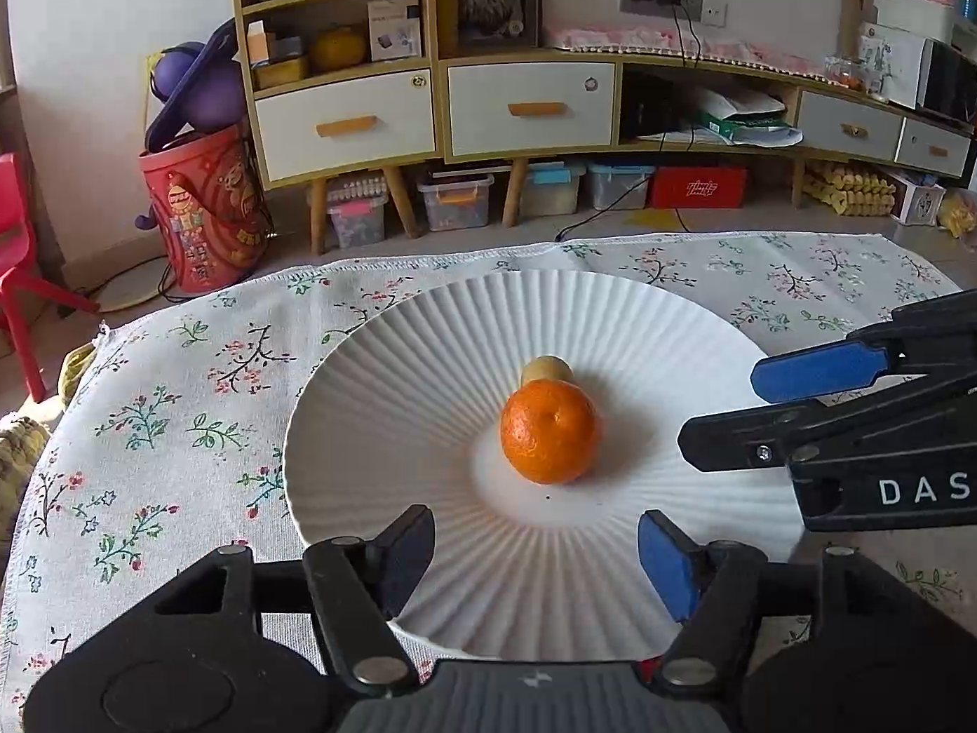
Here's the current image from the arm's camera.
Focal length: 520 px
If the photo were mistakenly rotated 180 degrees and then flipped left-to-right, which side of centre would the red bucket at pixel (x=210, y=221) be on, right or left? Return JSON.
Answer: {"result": "left"}
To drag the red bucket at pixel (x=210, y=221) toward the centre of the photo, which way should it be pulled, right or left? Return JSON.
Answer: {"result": "right"}
